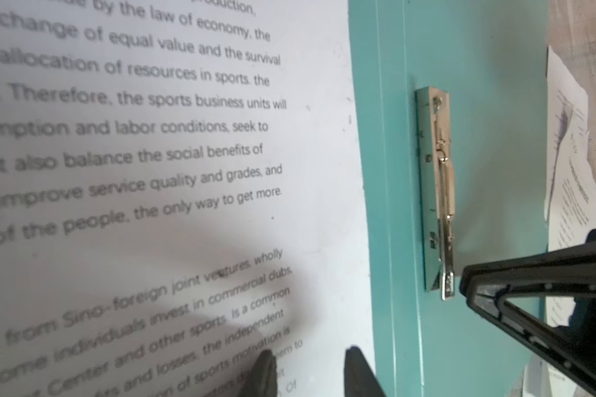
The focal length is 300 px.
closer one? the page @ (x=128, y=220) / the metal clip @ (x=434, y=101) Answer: page
